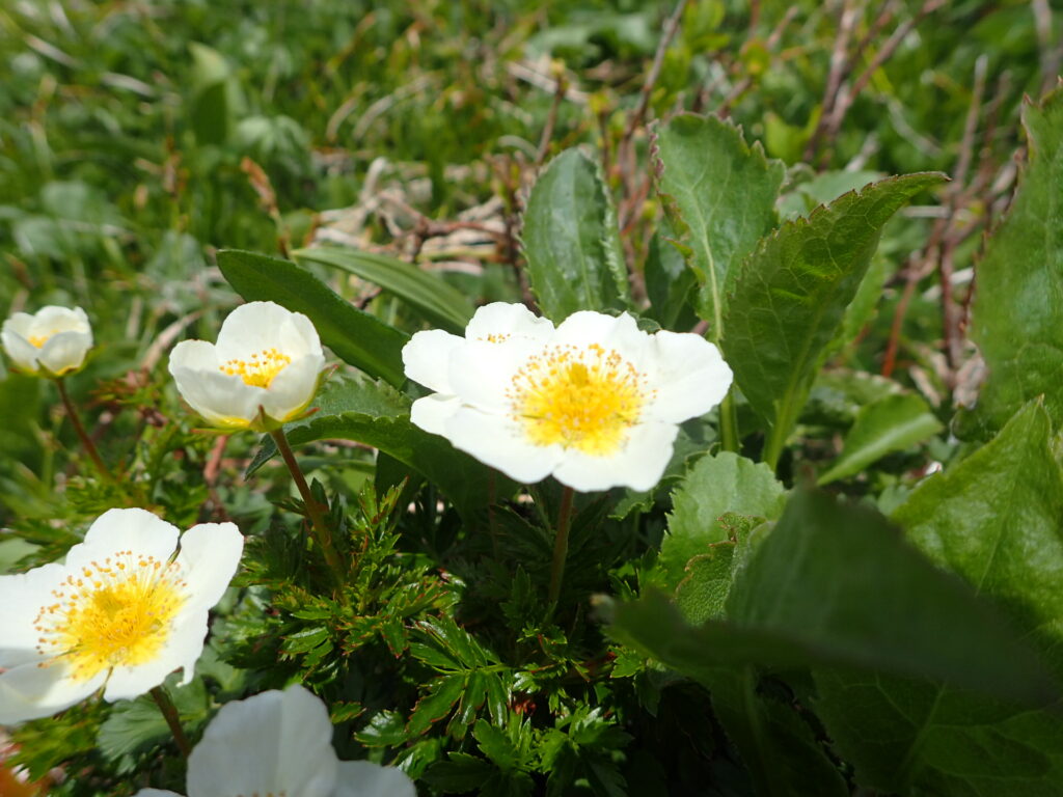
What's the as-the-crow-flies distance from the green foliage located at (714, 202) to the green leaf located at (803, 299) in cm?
1.7cm
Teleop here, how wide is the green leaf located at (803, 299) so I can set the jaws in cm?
1.0cm
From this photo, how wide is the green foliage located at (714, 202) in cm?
1.1cm
